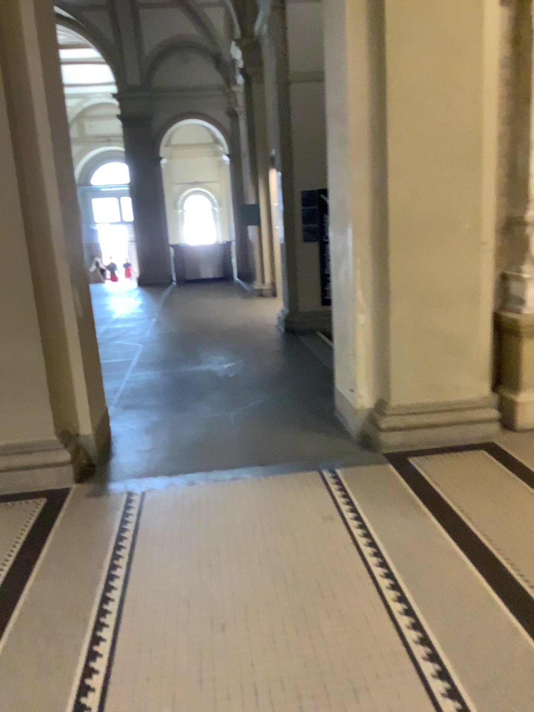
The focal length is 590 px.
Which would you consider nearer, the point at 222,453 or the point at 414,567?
the point at 414,567

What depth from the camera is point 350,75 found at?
349cm

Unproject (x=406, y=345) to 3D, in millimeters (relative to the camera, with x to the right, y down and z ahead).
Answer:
(869, -20, 3645)

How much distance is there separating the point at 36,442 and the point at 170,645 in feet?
5.99

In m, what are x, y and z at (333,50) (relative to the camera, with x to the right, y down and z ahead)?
(0.43, -1.89, 3.73)

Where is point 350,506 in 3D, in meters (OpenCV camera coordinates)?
(0.44, 0.82, 3.05)

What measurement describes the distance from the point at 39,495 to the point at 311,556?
175 centimetres

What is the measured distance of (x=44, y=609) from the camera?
240 centimetres

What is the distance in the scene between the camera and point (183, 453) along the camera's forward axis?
3.98 metres

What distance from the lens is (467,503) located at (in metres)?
3.00

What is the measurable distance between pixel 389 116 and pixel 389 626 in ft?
8.79

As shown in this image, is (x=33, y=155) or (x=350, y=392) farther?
(x=350, y=392)

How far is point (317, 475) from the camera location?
3475 mm

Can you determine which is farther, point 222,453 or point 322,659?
point 222,453

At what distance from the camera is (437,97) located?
337 centimetres

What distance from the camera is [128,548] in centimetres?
281

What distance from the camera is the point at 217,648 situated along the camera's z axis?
6.93 ft

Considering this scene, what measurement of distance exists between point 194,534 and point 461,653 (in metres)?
1.36

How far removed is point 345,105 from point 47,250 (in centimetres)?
195

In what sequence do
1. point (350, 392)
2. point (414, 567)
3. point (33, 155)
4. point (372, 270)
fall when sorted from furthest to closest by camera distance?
point (350, 392) → point (372, 270) → point (33, 155) → point (414, 567)

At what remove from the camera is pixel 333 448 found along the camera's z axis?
3.94 meters

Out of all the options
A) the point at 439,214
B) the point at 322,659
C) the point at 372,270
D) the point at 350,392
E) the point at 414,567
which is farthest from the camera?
the point at 350,392

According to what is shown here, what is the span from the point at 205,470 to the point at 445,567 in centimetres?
165
